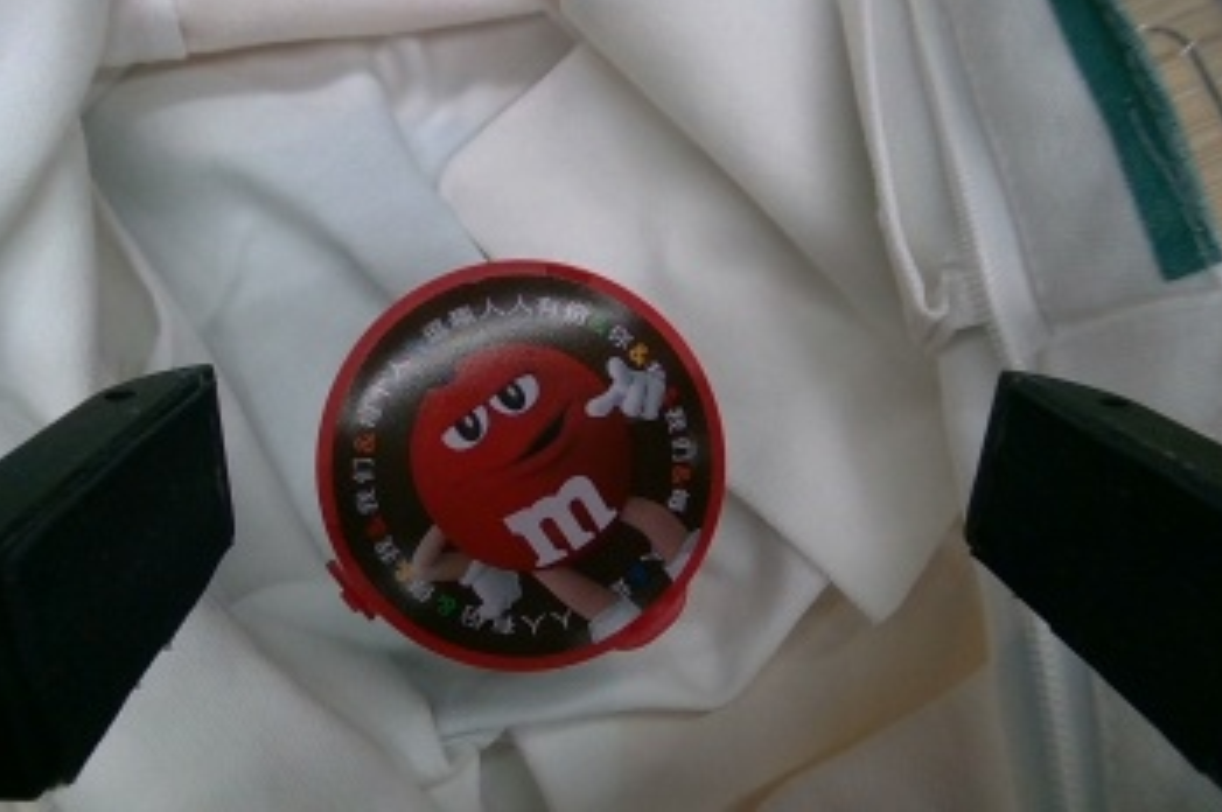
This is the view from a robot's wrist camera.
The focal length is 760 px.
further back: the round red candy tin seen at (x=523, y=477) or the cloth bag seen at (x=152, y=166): the cloth bag
